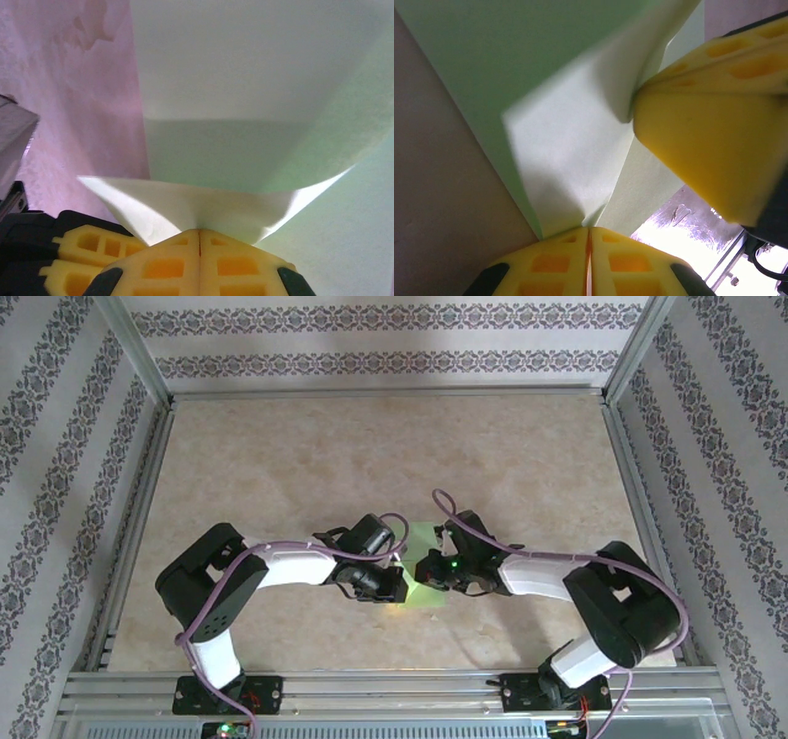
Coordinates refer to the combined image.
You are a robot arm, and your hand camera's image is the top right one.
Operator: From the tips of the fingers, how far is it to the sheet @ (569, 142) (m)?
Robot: 0.042
